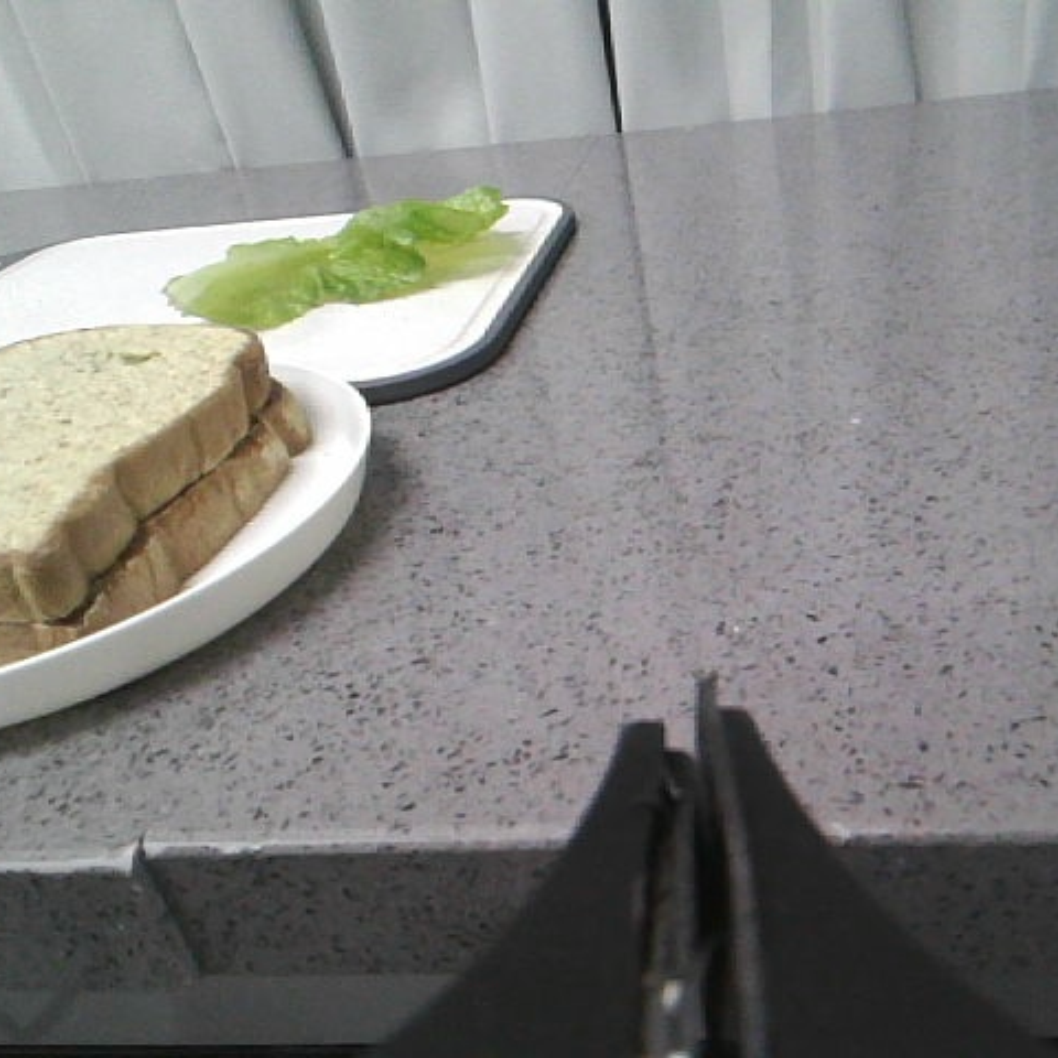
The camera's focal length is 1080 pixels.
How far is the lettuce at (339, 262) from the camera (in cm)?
47.4
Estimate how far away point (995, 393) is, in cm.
34.0
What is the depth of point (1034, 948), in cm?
19.9
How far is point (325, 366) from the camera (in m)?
0.408
